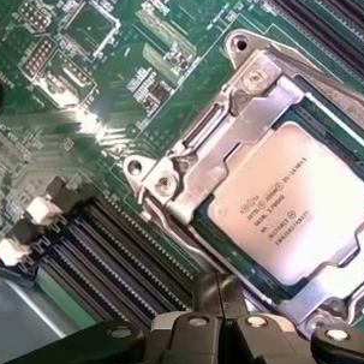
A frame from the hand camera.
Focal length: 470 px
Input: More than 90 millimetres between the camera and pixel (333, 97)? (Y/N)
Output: Y
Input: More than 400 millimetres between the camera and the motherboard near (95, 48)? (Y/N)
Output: N
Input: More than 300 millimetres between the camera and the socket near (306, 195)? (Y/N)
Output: N
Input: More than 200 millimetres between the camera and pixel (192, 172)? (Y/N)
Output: N
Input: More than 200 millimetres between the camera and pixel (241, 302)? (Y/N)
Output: N
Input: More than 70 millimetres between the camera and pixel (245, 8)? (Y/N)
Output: Y
